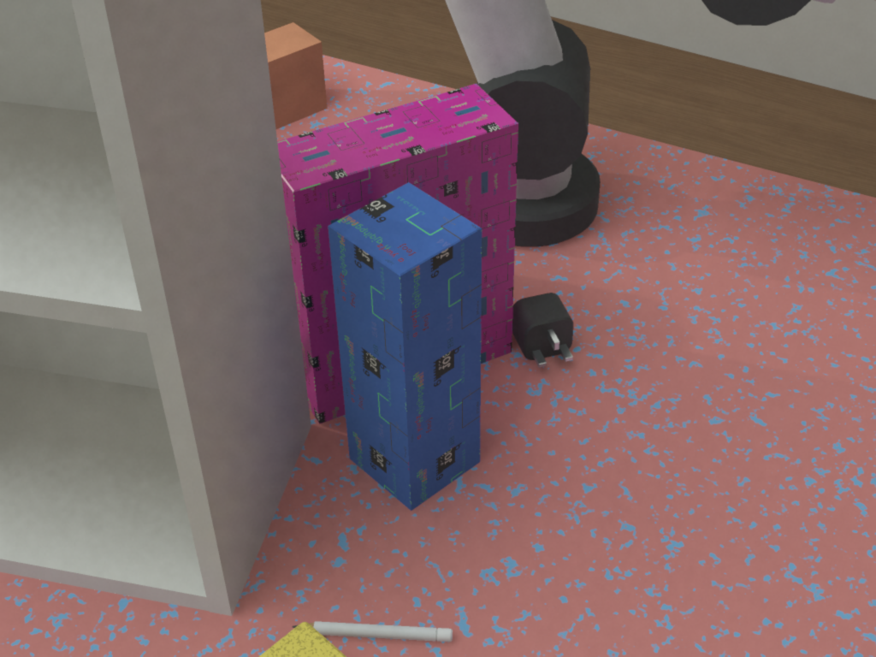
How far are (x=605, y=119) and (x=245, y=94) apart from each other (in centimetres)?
230.1

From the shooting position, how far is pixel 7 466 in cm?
92.3

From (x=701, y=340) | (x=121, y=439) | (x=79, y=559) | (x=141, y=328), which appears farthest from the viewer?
(x=701, y=340)

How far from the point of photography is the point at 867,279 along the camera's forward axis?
108.7cm

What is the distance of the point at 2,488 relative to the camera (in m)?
0.908

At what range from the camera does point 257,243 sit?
78.7cm

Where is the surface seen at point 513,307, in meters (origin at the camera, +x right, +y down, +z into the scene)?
(0.060, -0.017, 1.016)

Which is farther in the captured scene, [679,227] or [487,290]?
[679,227]

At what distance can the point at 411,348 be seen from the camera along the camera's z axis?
807mm

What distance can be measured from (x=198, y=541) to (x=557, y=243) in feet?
1.540

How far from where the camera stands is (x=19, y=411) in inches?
37.95

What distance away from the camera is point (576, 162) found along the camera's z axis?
116.2cm

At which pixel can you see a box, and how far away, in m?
[410, 340], 0.801 m

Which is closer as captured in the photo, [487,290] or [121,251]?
[121,251]

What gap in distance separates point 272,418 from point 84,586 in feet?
0.552

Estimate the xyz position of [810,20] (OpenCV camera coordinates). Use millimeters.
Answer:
(862, -713, 2960)

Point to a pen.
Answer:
(382, 631)

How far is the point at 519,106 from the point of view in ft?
3.418

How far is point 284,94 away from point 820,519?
2.177ft
